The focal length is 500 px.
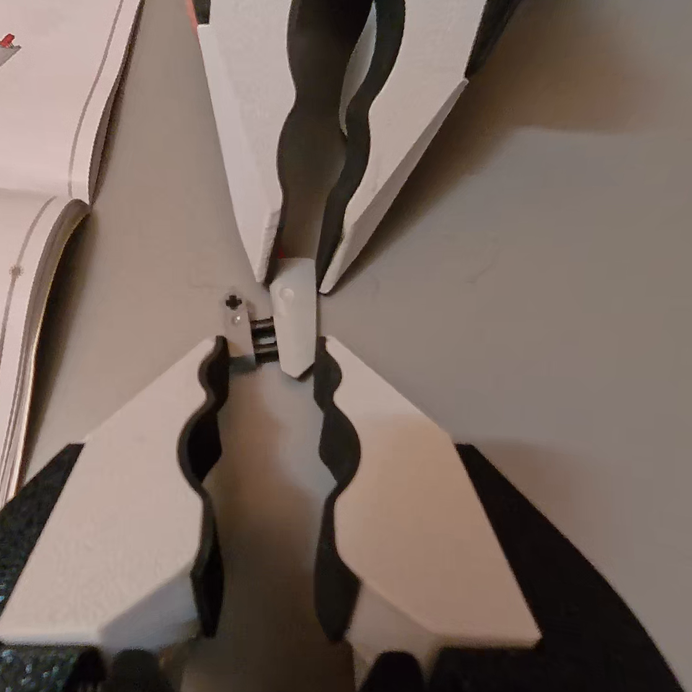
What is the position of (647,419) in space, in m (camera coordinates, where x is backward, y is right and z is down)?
(-0.160, 0.086, 0.023)

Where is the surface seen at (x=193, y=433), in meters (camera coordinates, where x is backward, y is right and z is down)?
(-0.095, -0.031, 0.018)

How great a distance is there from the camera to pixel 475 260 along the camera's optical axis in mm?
172

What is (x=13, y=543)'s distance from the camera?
6.5 cm

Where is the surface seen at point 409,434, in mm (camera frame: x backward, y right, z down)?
(-100, 12, 18)

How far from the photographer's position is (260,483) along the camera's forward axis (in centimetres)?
13.8

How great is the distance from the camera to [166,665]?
11.1 cm

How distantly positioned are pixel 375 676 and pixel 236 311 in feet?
0.368

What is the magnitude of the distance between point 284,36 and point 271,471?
4.28 inches

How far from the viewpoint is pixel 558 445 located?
0.154 meters

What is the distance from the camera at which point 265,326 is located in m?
0.151

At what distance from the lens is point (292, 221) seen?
0.555ft

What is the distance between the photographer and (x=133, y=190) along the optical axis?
166mm

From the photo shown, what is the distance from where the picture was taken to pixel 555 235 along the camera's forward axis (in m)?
0.179
